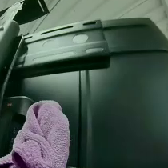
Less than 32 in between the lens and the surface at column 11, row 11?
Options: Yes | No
Yes
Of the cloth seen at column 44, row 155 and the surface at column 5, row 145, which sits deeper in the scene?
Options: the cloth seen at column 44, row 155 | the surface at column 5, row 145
the surface at column 5, row 145
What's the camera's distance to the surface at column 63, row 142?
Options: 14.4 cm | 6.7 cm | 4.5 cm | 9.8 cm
9.8 cm
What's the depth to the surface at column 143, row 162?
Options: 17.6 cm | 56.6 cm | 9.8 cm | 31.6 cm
17.6 cm
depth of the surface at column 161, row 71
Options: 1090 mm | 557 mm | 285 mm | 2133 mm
285 mm
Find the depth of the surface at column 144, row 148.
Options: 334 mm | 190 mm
190 mm
